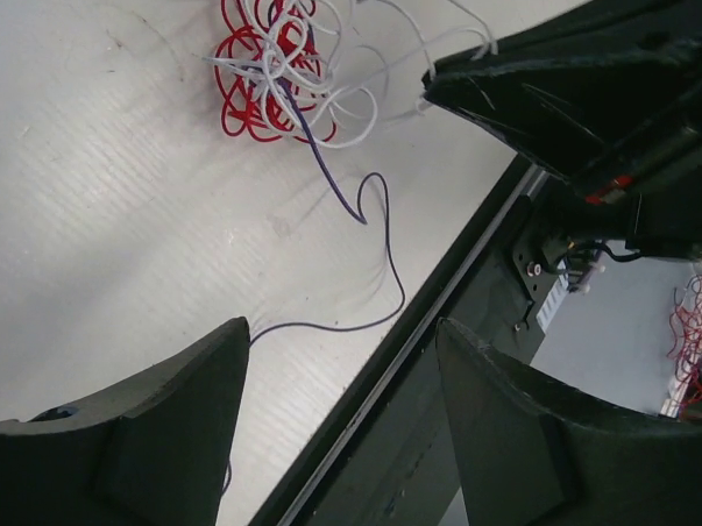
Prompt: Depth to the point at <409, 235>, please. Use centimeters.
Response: Estimated at 33.1 centimeters.

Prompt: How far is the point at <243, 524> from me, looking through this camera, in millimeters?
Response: Its depth is about 266 millimeters.

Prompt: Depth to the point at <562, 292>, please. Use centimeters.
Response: That's 47.3 centimeters.

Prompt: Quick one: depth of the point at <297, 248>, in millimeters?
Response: 273 millimeters or so.

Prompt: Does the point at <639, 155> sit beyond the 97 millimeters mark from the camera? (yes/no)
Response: yes

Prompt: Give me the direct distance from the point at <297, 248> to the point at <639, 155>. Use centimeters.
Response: Approximately 17.6 centimeters.

